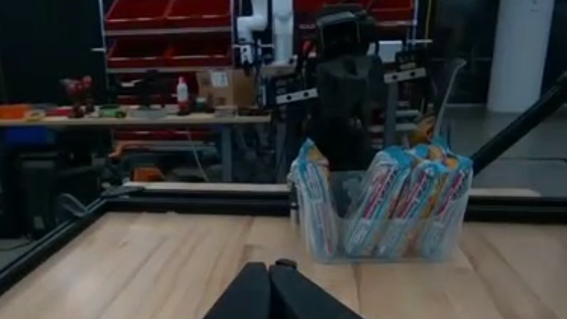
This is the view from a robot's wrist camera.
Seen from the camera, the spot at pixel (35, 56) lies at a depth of 12.3 ft.
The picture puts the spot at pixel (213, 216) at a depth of 2.4 ft.
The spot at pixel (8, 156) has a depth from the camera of 8.6 ft.
